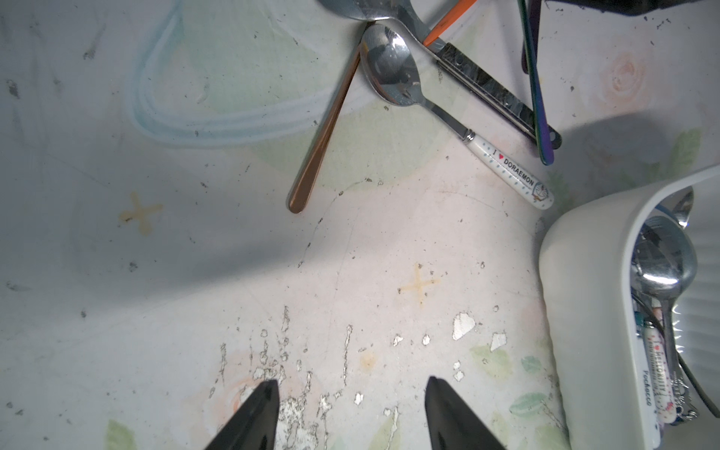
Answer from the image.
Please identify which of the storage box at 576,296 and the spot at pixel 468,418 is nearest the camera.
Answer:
the spot at pixel 468,418
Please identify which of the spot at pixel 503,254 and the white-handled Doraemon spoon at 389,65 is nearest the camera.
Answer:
the white-handled Doraemon spoon at 389,65
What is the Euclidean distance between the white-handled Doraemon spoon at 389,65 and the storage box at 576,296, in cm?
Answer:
about 19.1 centimeters
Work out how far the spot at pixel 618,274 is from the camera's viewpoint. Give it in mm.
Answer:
about 140 millimeters
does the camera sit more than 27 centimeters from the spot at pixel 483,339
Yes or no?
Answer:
no
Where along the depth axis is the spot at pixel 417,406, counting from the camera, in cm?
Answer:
about 19.1 centimeters
